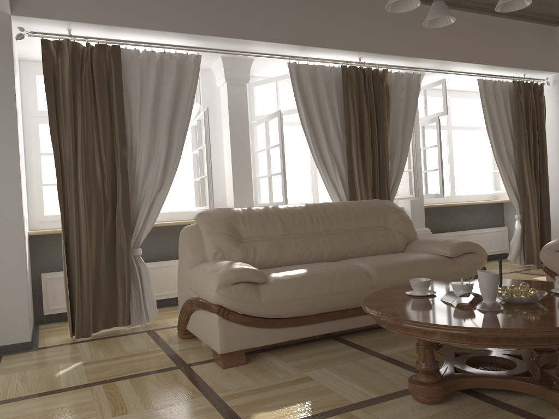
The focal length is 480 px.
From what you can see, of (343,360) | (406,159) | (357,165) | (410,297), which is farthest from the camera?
(406,159)

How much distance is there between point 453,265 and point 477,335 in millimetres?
1728

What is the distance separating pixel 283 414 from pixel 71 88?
9.12ft

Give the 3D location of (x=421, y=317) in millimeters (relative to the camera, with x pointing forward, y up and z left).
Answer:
(1977, -440, -581)

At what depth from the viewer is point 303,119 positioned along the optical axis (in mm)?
4492

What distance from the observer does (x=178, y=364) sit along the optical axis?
2806 mm

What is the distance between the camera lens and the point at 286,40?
4.23 meters

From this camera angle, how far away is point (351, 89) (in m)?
4.62

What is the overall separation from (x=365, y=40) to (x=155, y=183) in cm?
240

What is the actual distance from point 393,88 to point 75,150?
10.1ft

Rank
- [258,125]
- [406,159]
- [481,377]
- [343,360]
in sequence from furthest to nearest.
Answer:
[406,159] → [258,125] → [343,360] → [481,377]

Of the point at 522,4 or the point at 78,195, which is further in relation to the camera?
the point at 78,195

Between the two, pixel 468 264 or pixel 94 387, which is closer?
pixel 94 387

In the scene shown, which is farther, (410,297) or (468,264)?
(468,264)

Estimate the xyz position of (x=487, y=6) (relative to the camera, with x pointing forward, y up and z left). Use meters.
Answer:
(5.15, 2.16, -2.22)

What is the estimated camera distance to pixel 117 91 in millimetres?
3713

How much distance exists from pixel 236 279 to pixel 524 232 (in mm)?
4313

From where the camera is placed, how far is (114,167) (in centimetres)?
376

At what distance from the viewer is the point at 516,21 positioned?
18.1 ft

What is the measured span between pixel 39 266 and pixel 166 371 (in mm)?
2087

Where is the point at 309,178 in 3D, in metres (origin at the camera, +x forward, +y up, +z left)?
(5.49, 0.35, -0.34)

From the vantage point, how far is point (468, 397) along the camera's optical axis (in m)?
2.11

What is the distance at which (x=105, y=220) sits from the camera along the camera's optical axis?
369 cm
